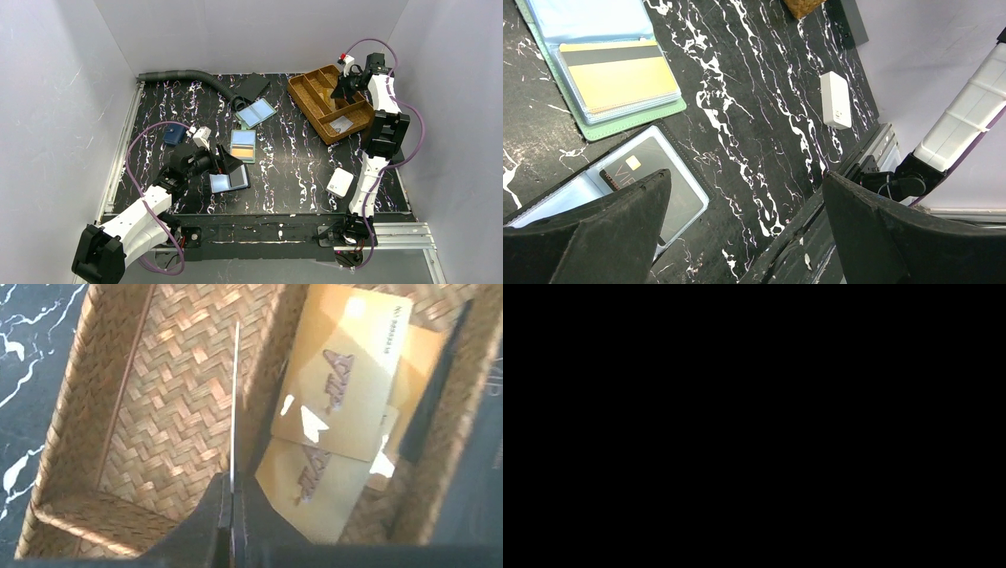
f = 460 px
how much farther is the wicker tray seen at (152, 378) compared to point (422, 464)
A: 4.1 centimeters
B: 2.7 centimeters
A
Say the depth of point (207, 343).
A: 16.8 centimeters
B: 38.2 centimeters
C: 25.4 centimeters
C
Point (229, 390): less than 50 centimeters from camera?
A: No
B: Yes
B
Point (207, 343) is how far from the wicker tray seen at (152, 378)?
A: 13.1 centimeters
B: 3.8 centimeters
C: 7.0 centimeters
B
Tell me the distance from the camera to point (79, 520).
A: 21.1 centimeters
B: 14.9 centimeters
C: 10.5 centimeters
D: 7.4 centimeters
A
What distance is point (264, 389) from the camera at?
A: 22.1 centimeters
B: 46.7 centimeters
A
